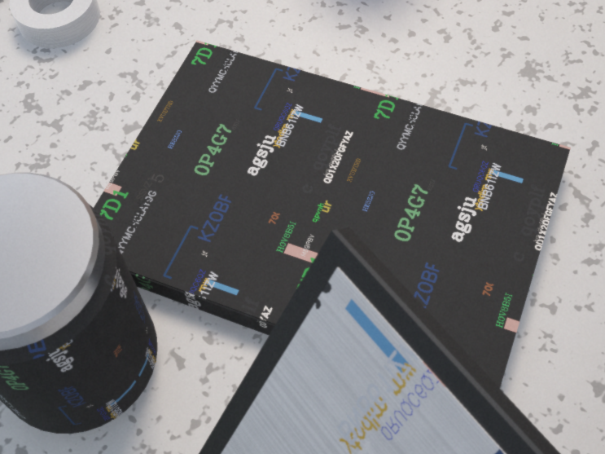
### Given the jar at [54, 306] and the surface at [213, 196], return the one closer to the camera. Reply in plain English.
Of the two, the jar at [54, 306] and the surface at [213, 196], the one nearest the camera is the jar at [54, 306].

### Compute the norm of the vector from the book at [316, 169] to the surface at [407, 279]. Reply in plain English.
The book at [316, 169] and the surface at [407, 279] sit about 8.9cm from each other.

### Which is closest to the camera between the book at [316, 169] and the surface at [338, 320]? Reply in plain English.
When the book at [316, 169] and the surface at [338, 320] are compared by distance to the camera, the closer is the surface at [338, 320].

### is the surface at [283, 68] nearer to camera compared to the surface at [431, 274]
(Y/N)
N.

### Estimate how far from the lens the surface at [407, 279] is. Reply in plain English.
The surface at [407, 279] appears at a camera distance of 45.3cm.

